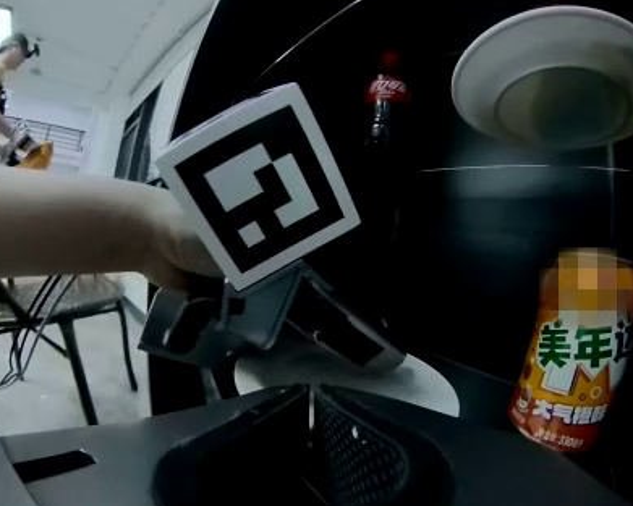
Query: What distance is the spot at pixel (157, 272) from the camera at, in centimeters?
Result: 12.7
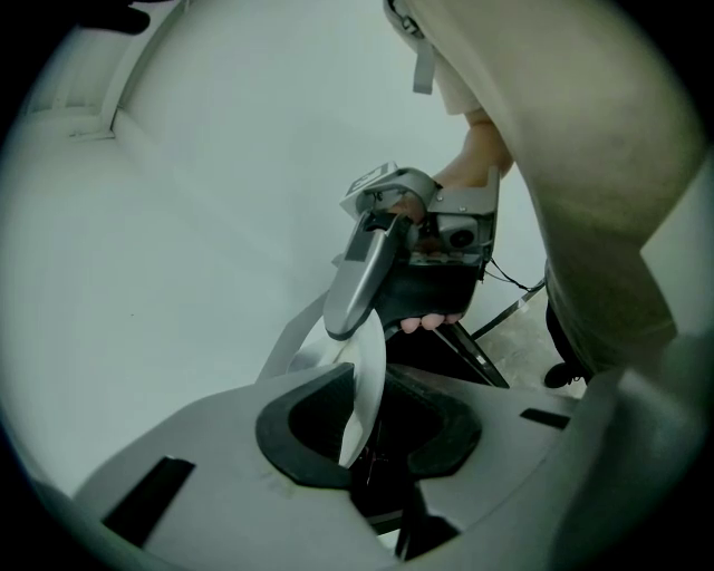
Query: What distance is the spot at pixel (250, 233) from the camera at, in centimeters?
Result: 55.3
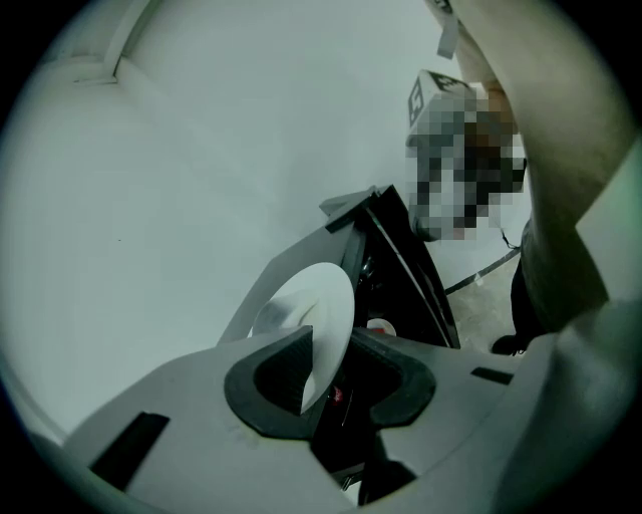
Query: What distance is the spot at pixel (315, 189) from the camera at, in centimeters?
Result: 53.9
